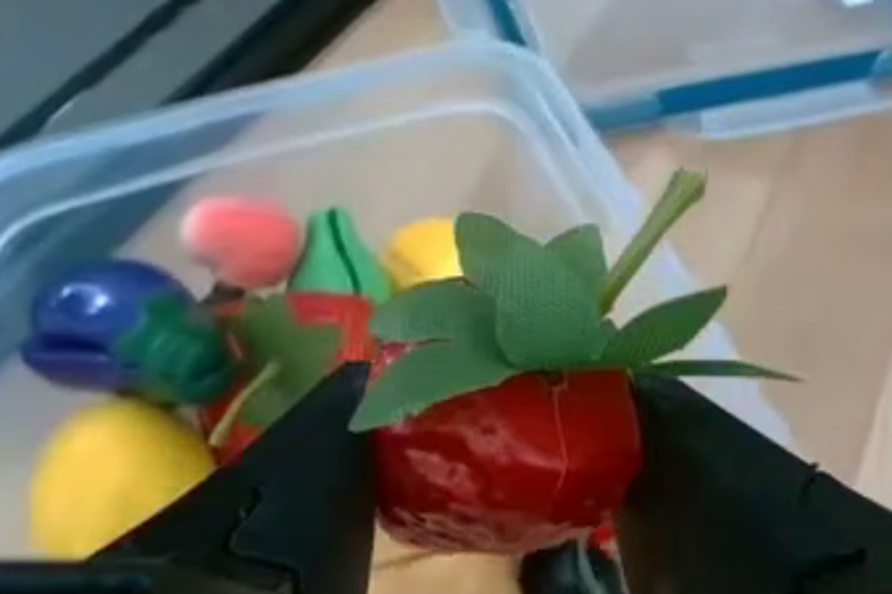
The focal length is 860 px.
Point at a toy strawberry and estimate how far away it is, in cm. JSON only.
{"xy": [495, 411], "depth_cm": 8.5}
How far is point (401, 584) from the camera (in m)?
0.188
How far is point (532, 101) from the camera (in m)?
0.227
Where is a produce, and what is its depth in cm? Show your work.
Position in the image: (127, 456)
Edges: (29, 521), (180, 420)
Span in pixels = √((180 - 29)² + (521 - 420)²) = 182 px
Actual span ≈ 3.9 cm
Depth = focal length × actual span / span in pixels = 860 × 3.9 / 182 = 18.4 cm
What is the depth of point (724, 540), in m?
0.069
